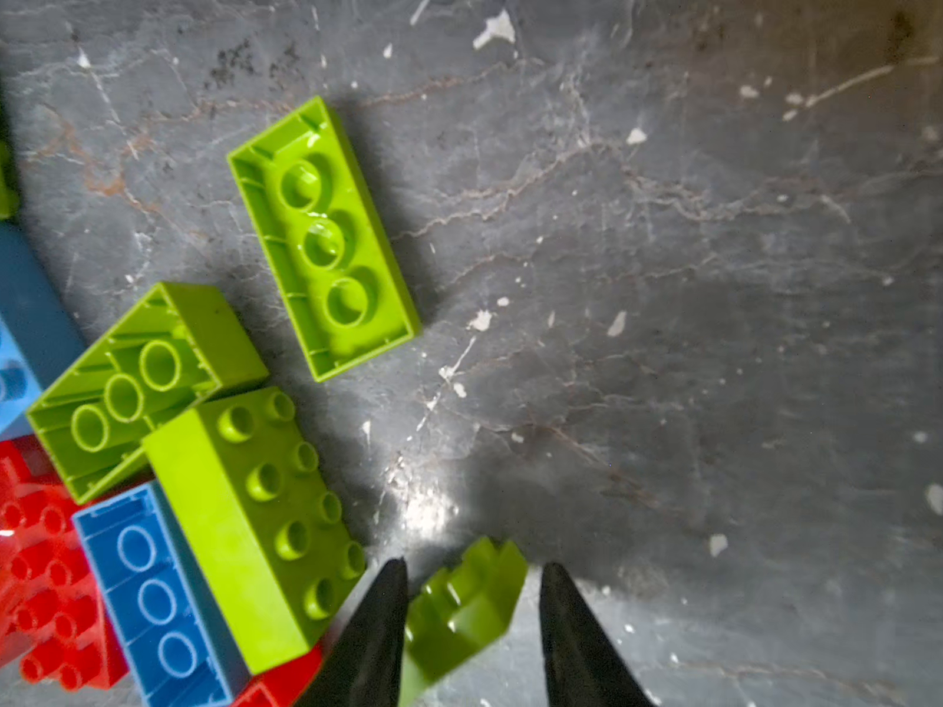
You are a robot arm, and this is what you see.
Operator: Give the straight-line distance between the thick green brick seen at (252, 526) and the tool tip.
Robot: Approximately 5.6 cm
Operator: Relative to the claw's center line in the wrist camera, how far up or down is the small green brick seen at (465, 611)?
Robot: 0.6 cm down
